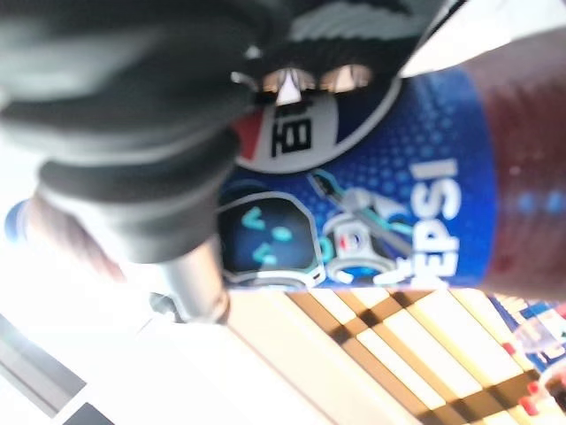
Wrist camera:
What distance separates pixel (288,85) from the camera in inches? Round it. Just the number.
4
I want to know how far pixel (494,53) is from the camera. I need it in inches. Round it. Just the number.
3
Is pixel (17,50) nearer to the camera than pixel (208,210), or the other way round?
pixel (17,50)
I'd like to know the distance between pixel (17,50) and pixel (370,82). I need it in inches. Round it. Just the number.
3
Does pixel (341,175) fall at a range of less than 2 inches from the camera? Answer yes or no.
no
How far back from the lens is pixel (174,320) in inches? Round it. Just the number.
3
